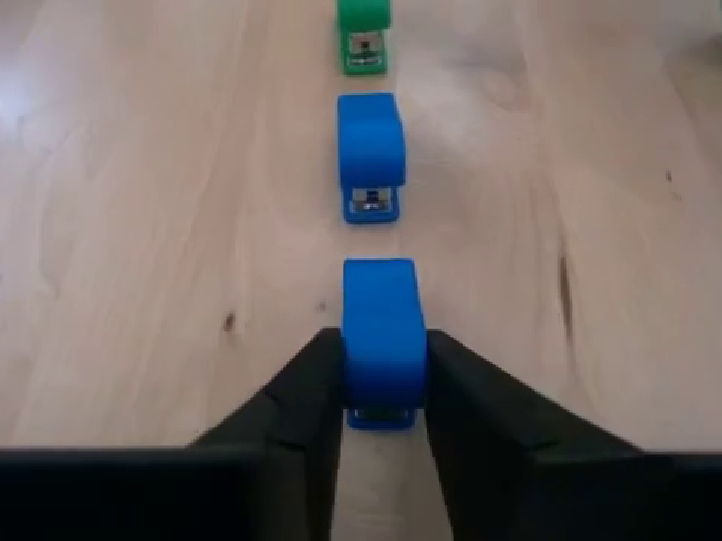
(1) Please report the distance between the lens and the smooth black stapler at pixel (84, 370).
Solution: I can't see the smooth black stapler here.
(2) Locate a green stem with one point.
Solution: I'd need a view that shows the green stem, and this one doesn't.
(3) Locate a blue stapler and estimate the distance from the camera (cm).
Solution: (382, 334), 9.9 cm
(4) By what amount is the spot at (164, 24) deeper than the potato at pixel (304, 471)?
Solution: I can't answer that: there isn't a potato in the photo.
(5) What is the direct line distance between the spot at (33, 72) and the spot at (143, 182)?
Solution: 7.4 cm
